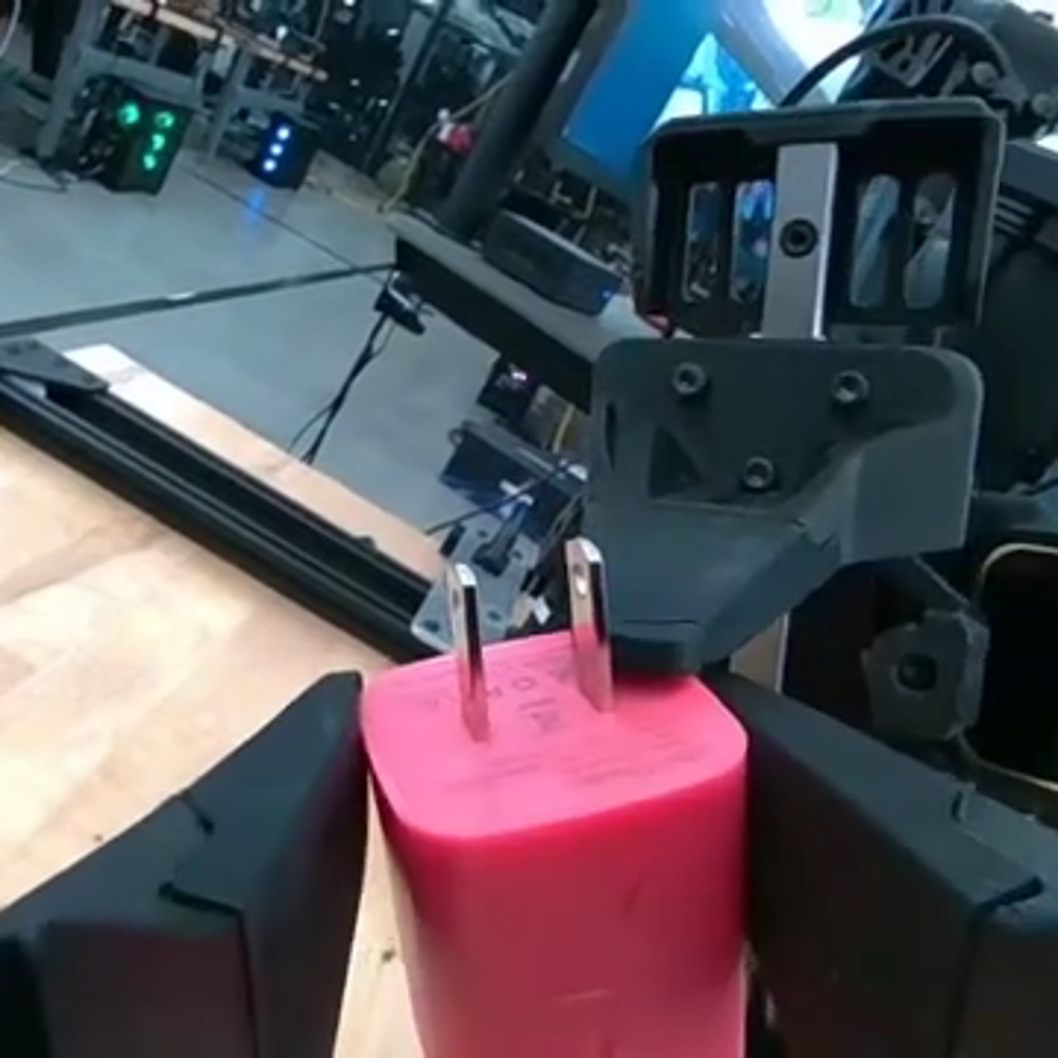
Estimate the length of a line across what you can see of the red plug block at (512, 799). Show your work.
Real size ≈ 3.3 cm
Edge pixels: (380, 799), (745, 799)
Apparent size = 745 - 380 = 365 px
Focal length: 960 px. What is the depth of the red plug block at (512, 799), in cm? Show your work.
Depth = focal length × real size / apparent size = 960 × 3.3 / 365 = 8.7 cm
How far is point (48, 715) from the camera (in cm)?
36.4
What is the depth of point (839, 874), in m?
0.075
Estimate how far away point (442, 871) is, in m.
0.081
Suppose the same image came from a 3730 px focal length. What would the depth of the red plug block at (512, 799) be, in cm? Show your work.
Depth = focal length × real size / apparent size = 3730 × 3.3 / 365 = 33.7 cm
